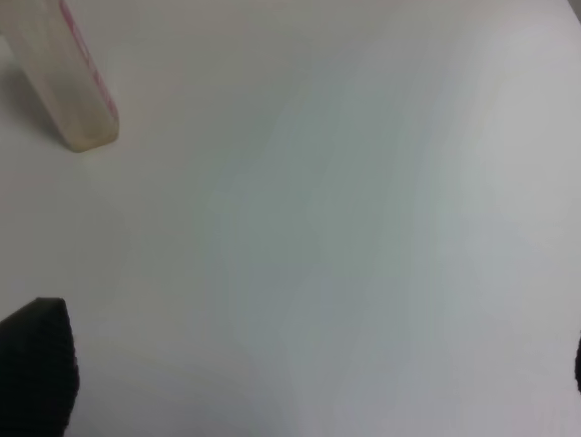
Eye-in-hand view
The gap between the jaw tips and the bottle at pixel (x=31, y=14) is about 31.2 centimeters.
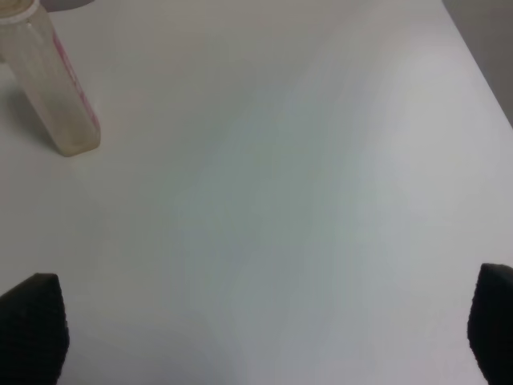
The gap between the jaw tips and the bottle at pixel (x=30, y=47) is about 31.2 centimeters.
